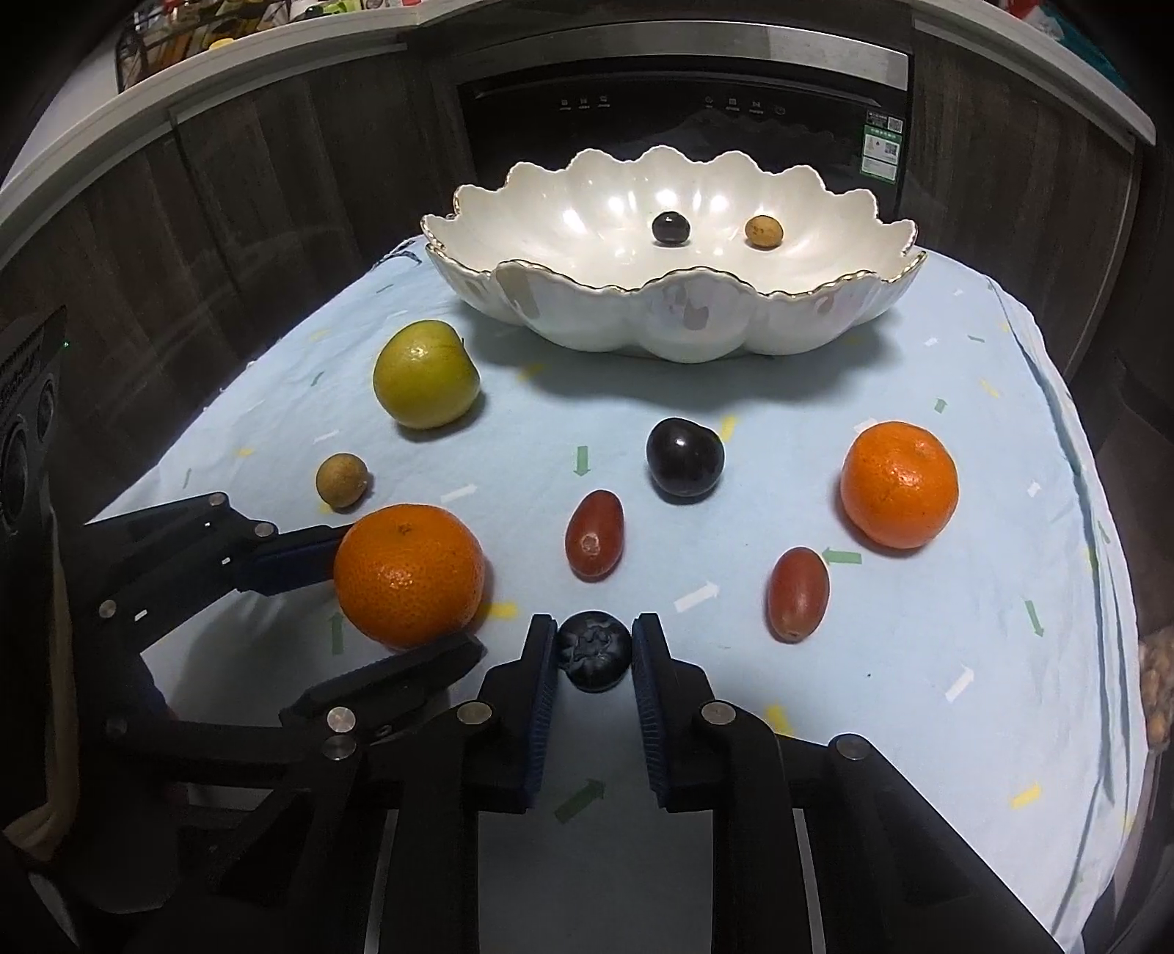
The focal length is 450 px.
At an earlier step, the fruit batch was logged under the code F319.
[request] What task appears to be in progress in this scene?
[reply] Sorting fruit into a bowl
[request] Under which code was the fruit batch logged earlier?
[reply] F319
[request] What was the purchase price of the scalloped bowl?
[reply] The price of the bowl cannot be determined from the photo.
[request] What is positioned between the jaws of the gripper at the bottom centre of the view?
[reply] A small, round, dark blue-black fruit
